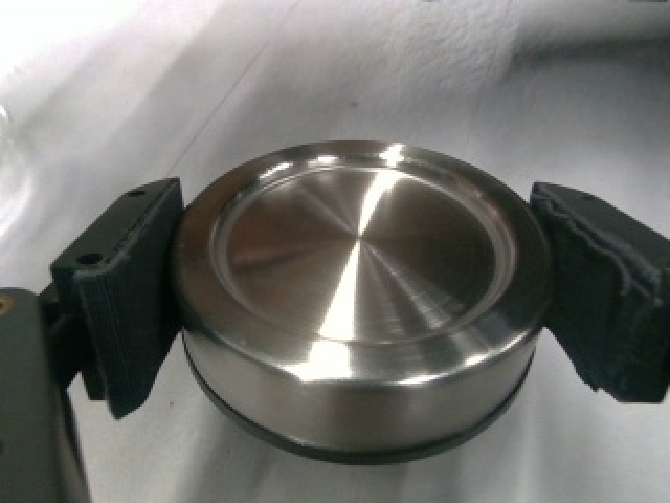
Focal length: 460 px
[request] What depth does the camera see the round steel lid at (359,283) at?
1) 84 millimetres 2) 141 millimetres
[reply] 1)
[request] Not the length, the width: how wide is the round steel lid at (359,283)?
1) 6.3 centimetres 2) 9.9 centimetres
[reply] 1)
